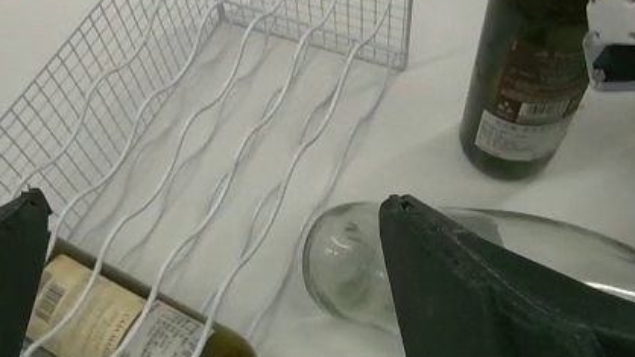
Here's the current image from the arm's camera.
The fingertips would draw level with the wine bottle located at column 345, row 272 after a forward move of 10.9 cm.
The straight-line distance between the gripper tips and the label located at column 523, row 128 is 32.2 cm.
To bring the tool in line with the wine bottle located at column 345, row 272, nudge it right.
